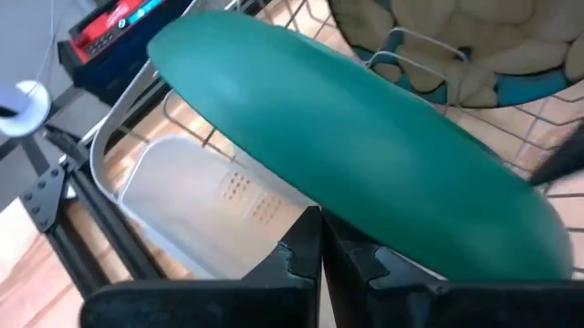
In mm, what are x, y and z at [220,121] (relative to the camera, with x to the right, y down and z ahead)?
(-20, -13, 82)

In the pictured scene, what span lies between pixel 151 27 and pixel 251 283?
122.4cm

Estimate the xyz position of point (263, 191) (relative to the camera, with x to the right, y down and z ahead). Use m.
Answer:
(-0.033, 0.026, 0.315)

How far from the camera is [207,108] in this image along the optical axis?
82mm

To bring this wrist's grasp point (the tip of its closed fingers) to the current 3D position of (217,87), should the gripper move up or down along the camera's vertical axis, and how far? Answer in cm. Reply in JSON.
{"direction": "up", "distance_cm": 4.1}

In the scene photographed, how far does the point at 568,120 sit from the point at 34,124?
75.37 inches

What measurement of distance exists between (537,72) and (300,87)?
0.244 meters

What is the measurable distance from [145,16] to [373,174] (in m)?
1.172

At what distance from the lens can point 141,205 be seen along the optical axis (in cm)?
20.1

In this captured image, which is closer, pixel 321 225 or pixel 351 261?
pixel 351 261

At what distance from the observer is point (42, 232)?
328 mm

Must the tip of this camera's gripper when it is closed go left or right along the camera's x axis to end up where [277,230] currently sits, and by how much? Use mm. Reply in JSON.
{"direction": "left", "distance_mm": 27}

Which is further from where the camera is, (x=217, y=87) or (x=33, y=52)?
(x=33, y=52)

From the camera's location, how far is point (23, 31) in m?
1.600

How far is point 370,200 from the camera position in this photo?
0.249 ft

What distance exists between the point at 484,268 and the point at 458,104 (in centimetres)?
25.3

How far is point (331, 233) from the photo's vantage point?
0.085 metres

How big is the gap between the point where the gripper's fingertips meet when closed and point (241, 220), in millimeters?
217

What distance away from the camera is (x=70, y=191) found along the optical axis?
0.339 m

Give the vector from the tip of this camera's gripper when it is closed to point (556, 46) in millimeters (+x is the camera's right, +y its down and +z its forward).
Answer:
(176, -104, 98)

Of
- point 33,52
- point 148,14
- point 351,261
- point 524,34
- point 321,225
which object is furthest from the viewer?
point 33,52

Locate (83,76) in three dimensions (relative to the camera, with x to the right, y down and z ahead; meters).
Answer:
(-0.727, -0.310, 1.008)

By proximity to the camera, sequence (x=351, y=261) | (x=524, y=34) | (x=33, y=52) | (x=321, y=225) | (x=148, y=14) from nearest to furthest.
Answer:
(x=351, y=261)
(x=321, y=225)
(x=524, y=34)
(x=148, y=14)
(x=33, y=52)

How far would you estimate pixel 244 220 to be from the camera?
0.312 metres

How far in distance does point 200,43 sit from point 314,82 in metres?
0.037

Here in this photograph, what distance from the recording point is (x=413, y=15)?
0.254 meters

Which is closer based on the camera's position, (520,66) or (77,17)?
(520,66)
